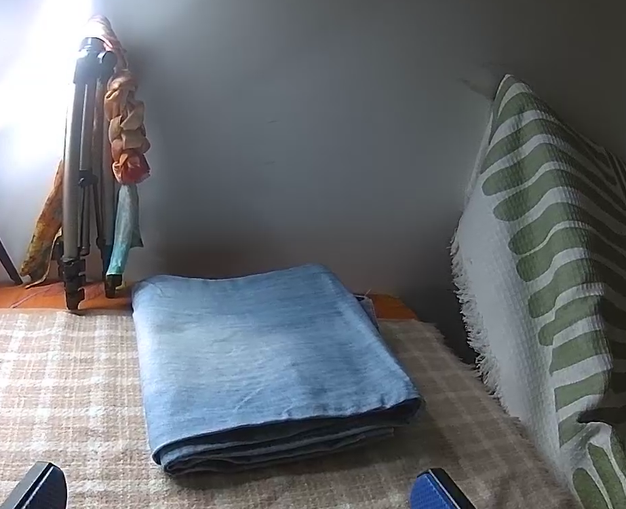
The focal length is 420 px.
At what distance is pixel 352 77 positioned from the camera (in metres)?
0.577

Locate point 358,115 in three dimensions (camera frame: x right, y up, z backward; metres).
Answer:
(0.074, 0.211, -0.601)

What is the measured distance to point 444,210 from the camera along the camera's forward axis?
28.04 inches

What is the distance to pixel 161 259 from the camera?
572mm

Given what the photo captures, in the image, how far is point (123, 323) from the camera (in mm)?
425

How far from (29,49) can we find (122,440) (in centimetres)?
45.0

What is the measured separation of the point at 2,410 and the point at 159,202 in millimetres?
350

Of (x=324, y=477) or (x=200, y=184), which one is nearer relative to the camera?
(x=324, y=477)

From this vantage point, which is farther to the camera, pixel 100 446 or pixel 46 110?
pixel 46 110

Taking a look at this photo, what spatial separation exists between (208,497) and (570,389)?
44.4 cm

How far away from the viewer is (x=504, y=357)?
1.735 ft

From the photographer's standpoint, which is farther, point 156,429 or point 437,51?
point 437,51

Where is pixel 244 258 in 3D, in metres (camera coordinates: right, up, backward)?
(-0.103, -0.006, -0.624)

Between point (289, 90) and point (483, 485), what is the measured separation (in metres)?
0.537

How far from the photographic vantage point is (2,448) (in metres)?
0.228

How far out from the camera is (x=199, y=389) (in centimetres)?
31.4

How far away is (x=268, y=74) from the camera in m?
0.535

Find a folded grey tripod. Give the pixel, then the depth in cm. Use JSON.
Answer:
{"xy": [82, 172], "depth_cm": 40.1}

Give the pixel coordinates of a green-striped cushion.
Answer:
[570, 281]
